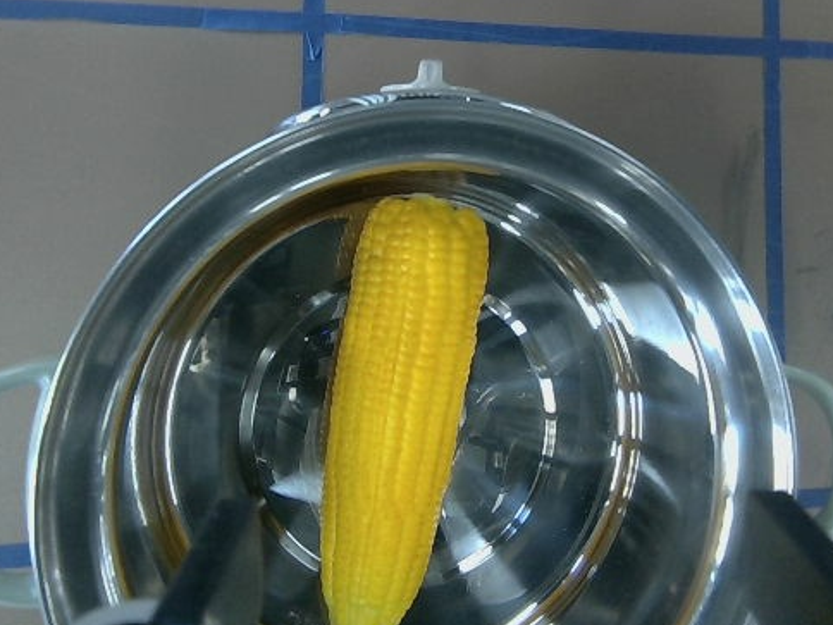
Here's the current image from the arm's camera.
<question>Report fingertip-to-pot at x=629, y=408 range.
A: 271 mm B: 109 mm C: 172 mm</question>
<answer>C</answer>
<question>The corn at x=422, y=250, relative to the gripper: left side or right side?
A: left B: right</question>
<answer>A</answer>
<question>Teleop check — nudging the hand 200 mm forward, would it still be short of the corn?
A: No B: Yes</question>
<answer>A</answer>
